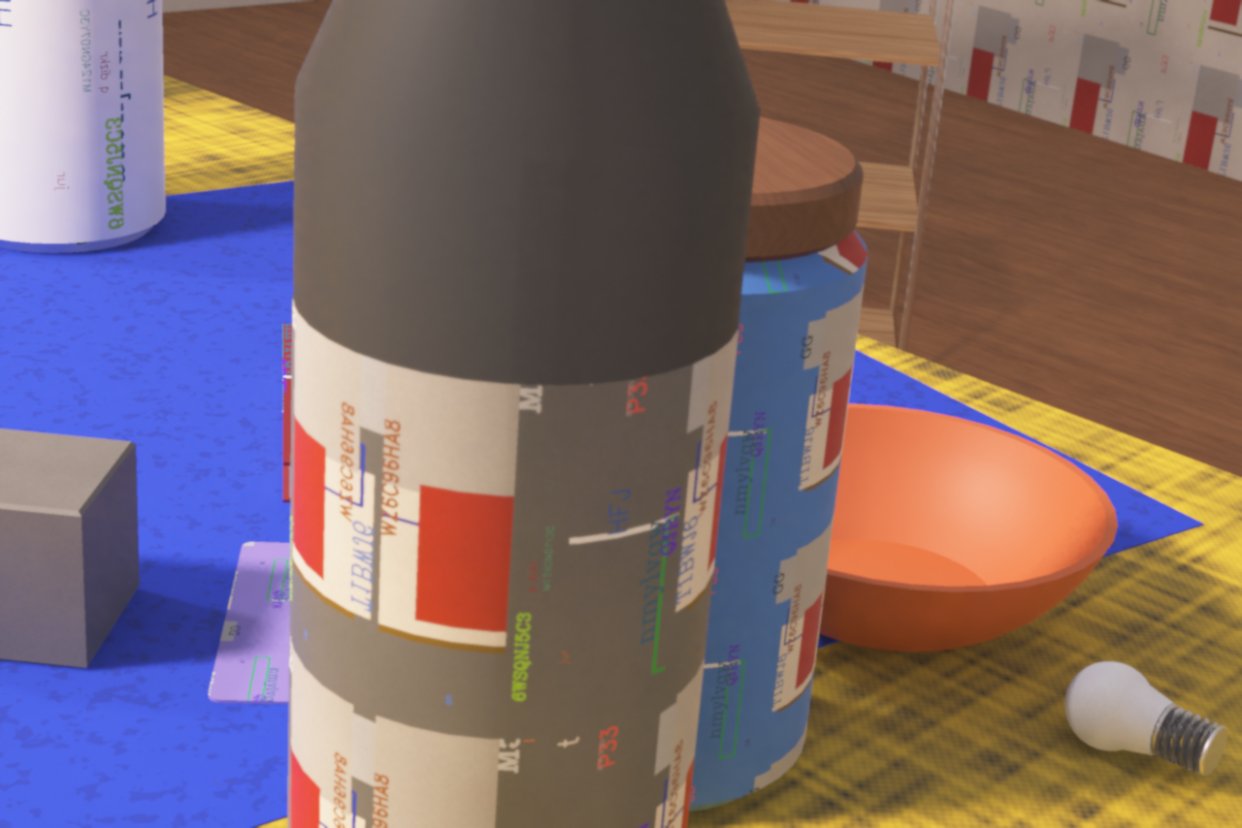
Seen from the camera, the bulb at (1139, 718) lies at a depth of 48.9cm.
From the look of it, the bowl at (953, 531) is 59.1cm from the camera.
From the spot at (999, 472) to the bowl at (953, 531) it is 2.3cm.
The distance from the camera to the spot at (88, 495) is 49.2cm.
The photo places the spot at (999, 472) at a depth of 59.2cm.
In this photo, of the spot at (859, 309) and the spot at (1184, 55), the one closer to the camera is the spot at (859, 309).
